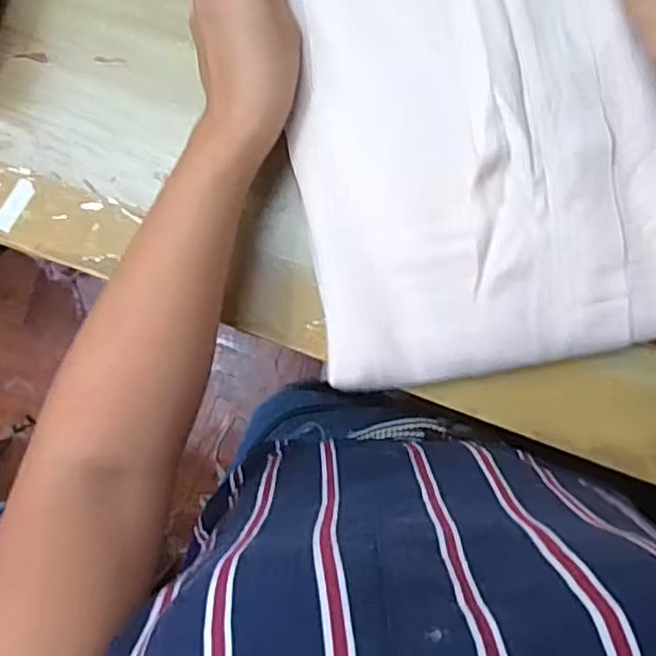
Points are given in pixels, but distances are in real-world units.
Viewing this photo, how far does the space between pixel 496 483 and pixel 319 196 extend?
0.18m

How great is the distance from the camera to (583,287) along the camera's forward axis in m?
0.36

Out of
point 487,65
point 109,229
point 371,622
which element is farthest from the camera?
point 109,229

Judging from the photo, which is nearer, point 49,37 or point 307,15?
point 307,15

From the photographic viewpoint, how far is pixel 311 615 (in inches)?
8.13

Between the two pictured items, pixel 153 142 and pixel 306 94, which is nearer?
pixel 306 94

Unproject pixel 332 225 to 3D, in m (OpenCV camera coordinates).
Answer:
(0.002, -0.056, 0.371)

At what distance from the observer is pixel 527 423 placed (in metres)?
0.40

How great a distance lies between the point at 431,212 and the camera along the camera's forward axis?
0.36 metres

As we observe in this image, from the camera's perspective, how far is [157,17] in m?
0.41

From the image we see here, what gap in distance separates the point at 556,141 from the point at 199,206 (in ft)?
0.62

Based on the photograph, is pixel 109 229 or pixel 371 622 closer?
pixel 371 622

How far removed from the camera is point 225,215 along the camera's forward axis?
0.35 m

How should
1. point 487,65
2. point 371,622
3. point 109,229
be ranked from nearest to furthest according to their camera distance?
point 371,622 < point 487,65 < point 109,229

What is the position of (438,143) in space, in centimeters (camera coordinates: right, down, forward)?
(5.8, -9.8, 35.9)

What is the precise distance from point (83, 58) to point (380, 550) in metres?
0.34

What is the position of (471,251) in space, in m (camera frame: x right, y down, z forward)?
(0.075, -0.041, 0.359)

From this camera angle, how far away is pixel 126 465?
0.30m

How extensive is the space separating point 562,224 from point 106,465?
0.839ft

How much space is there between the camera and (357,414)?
1.741ft

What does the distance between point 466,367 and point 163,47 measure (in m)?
0.27

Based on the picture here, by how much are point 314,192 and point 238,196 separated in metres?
0.04

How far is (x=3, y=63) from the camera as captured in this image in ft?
1.37
